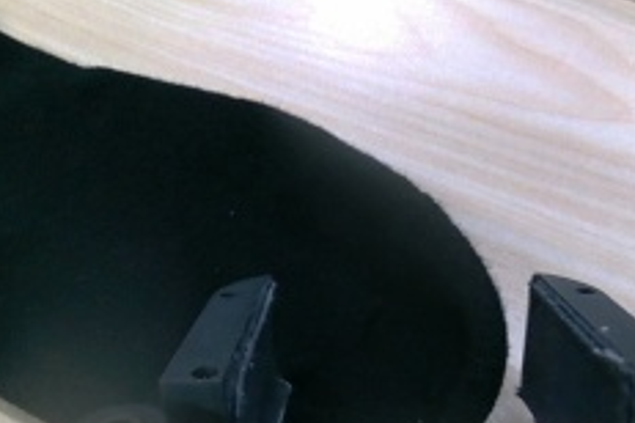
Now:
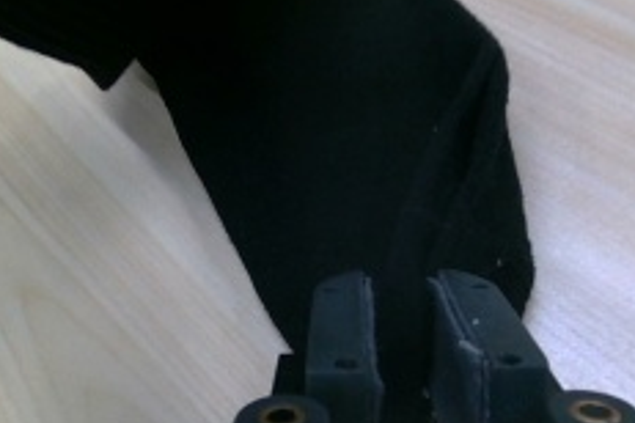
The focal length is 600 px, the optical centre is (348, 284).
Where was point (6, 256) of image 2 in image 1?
out of view
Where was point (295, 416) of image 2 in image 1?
on the gripper
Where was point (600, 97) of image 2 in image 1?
[137, 21]
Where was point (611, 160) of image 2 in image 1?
[138, 60]
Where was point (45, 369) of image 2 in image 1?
out of view
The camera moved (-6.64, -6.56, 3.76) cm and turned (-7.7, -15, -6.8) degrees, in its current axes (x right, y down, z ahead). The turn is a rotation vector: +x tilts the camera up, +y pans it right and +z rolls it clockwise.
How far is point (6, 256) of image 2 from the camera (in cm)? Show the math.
In image 1: out of view, so can't triangulate
Estimated depth ≈ 17.7 cm
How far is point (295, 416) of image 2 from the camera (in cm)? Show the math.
In image 1: it moves with the camera, so can't triangulate
Estimated depth ≈ 7.0 cm
